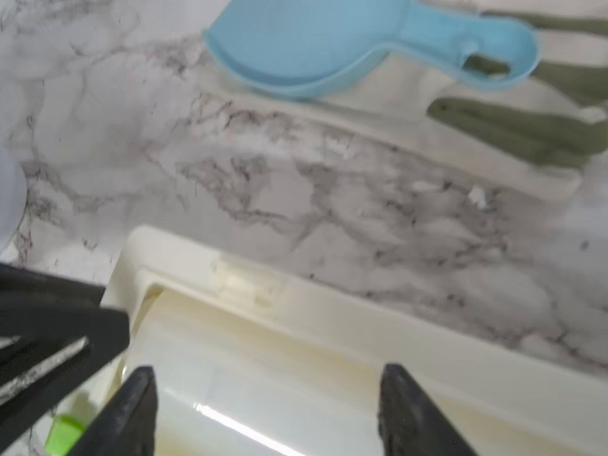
Query: From this photo, how wide is the handle at column 443, row 37? I need it in cm.
Result: I'd put it at 3.4 centimetres.
Query: Range to the handle at column 443, row 37? I need it in cm.
Result: 21.6 centimetres or so.
Query: real length of the handle at column 443, row 37? I need it in cm.
Result: Around 7.4 centimetres, longest side.
